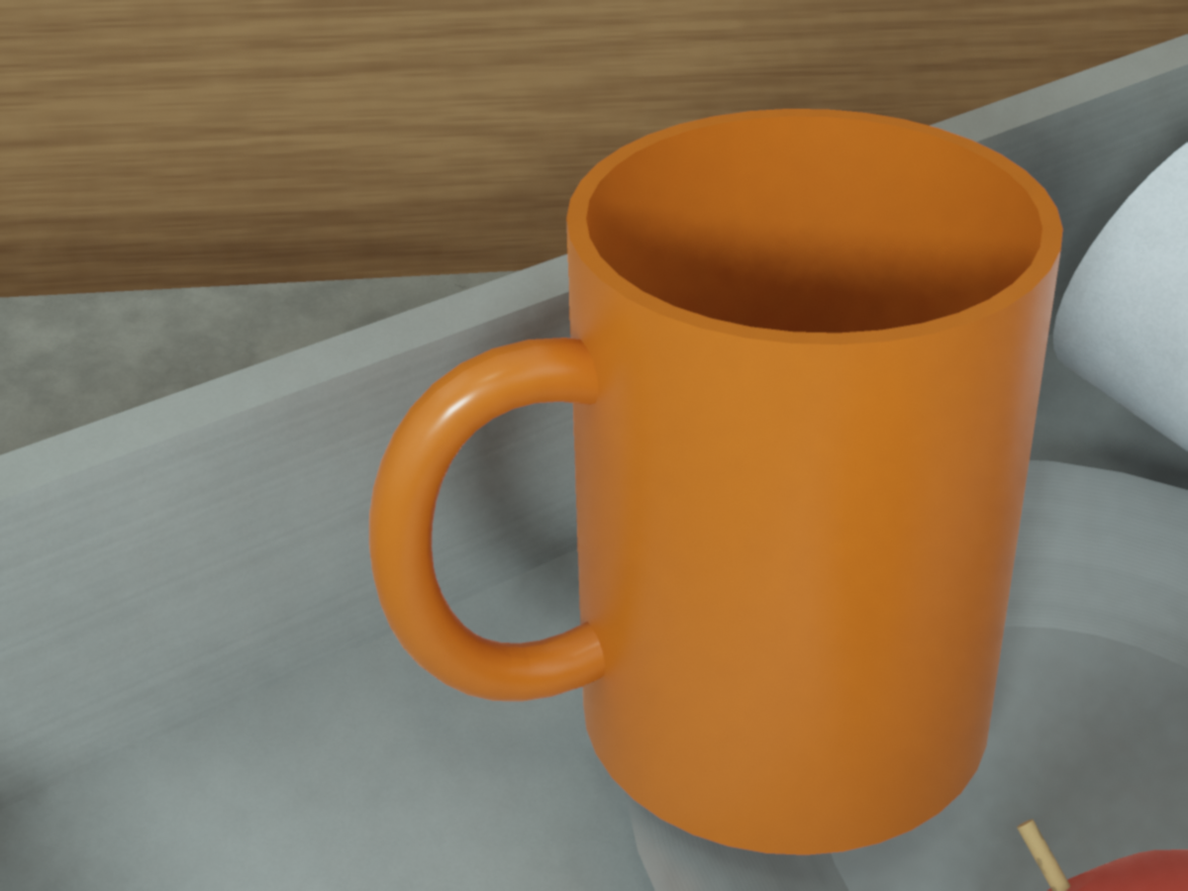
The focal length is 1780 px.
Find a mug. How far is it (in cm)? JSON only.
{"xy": [768, 470], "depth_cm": 25.7}
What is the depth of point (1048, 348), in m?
0.46
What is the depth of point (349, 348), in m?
0.33
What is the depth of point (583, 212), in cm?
27.6
